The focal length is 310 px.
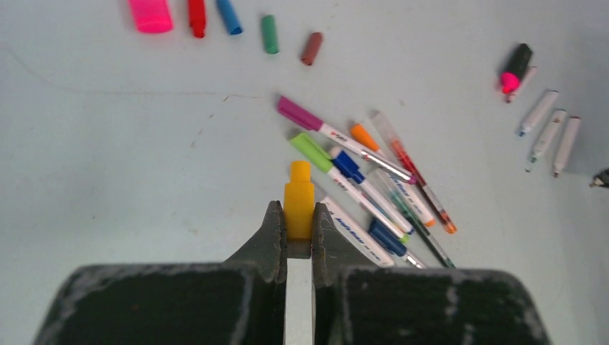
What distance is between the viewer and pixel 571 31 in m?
0.48

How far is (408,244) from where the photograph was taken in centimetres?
29.2

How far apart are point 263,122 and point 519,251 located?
1.068 feet

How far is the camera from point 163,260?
0.691 ft

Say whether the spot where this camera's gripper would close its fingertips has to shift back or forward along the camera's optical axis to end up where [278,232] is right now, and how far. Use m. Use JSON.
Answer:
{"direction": "back", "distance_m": 0.046}

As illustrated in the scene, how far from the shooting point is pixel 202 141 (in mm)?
234

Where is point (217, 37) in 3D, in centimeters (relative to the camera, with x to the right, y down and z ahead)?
(-7.4, -11.1, 25.2)

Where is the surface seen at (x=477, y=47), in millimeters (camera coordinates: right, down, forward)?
(216, -158, 386)

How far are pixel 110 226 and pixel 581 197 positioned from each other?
0.55 meters

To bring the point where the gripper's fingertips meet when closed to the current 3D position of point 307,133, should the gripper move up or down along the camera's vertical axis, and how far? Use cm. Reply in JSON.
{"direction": "up", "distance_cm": 5.2}

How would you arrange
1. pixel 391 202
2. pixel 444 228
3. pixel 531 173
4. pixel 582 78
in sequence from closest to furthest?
pixel 391 202, pixel 444 228, pixel 531 173, pixel 582 78

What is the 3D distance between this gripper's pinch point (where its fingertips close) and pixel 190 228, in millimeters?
110

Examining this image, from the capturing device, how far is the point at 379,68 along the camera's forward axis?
316 millimetres

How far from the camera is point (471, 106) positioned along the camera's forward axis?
36.2cm

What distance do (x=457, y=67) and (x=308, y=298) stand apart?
31.0 centimetres

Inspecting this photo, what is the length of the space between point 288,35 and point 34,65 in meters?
0.19

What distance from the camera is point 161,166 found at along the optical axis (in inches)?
8.66

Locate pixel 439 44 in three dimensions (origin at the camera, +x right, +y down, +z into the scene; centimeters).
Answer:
(15.4, -15.0, 35.8)

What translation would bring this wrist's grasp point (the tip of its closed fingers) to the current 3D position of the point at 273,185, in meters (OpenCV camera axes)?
(-0.025, -0.008, 0.101)

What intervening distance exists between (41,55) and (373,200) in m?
0.27

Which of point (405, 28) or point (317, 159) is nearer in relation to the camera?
point (317, 159)

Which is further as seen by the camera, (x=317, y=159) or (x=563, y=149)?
(x=563, y=149)

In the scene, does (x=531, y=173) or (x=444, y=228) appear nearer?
(x=444, y=228)

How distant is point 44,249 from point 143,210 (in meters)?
0.06

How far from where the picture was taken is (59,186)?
0.20 m

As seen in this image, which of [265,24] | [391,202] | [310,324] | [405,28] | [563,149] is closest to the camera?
[310,324]

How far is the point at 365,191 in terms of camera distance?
0.28m
